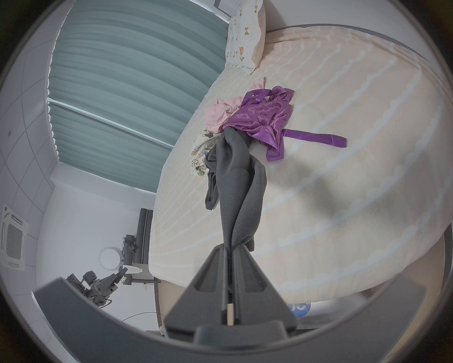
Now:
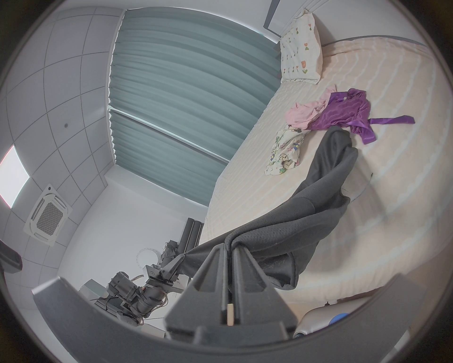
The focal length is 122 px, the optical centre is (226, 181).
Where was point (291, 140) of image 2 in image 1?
[202, 145]
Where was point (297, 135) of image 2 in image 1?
[208, 140]
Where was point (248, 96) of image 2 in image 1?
[191, 79]
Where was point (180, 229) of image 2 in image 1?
[135, 221]
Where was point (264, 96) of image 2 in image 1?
[208, 78]
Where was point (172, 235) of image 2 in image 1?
[127, 229]
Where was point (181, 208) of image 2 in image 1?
[131, 199]
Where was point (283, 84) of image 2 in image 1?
[226, 68]
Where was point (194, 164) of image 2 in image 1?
[138, 152]
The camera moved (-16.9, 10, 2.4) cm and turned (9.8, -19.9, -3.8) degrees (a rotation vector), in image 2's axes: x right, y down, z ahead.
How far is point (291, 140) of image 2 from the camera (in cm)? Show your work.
Same point in image 1: (202, 145)
Lens distortion: too large to triangulate
Estimated depth ≈ 40.7 cm
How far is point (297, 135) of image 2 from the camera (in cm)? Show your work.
Same point in image 1: (208, 140)
Lens distortion: too large to triangulate
Estimated depth ≈ 38.9 cm
